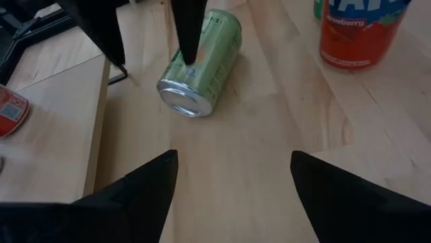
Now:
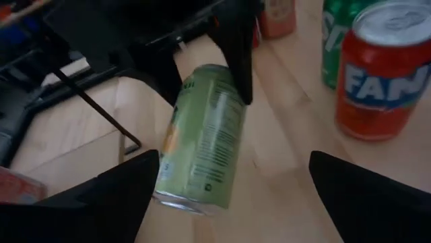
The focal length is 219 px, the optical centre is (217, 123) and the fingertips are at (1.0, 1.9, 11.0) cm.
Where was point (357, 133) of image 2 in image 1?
[336, 60]
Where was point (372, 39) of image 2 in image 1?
out of view
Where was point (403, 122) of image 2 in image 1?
[384, 47]
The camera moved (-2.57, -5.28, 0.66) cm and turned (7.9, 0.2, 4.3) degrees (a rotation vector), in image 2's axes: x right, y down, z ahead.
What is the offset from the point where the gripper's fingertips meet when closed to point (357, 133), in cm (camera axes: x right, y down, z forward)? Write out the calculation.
In image 1: (336, 60)
Lens distortion: small
With the camera's turn undone = (336, 60) rotated by (-7.9, -0.2, -4.3) degrees = (327, 83)
Parallax in y = 83 - 133 = -50 px
Pixels from centre = 83 - 123 = -40 px
Depth = (focal length * move down - pixels from centre * move ahead) / parallax = (219 * (-5.28) - (-40) * 0.66) / (-50) = (-1156.32 - (-26.4)) / (-50) = -1129.92 / (-50) = 22.6 cm
Right of the camera ≈ 14.6 cm
Down from the camera ≈ 1.1 cm
From the fingertips = (right, down, depth) - fingertips = (14.6, 1.1, 22.6) - (1.0, 1.9, 11.0) = (13.6, -0.8, 11.6) cm
Would the fingertips close on that exact spot? no
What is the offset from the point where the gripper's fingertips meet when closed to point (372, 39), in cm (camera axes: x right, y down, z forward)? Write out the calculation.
In image 1: out of view, so can't triangulate
Estimated depth ≈ 15.1 cm
Right of the camera ≈ 10.9 cm
Down from the camera ≈ -5.9 cm
From the fingertips = (right, down, depth) - fingertips = (10.9, -5.9, 15.1) - (1.0, 1.9, 11.0) = (9.9, -7.8, 4.1) cm
Would the fingertips close on that exact spot? no
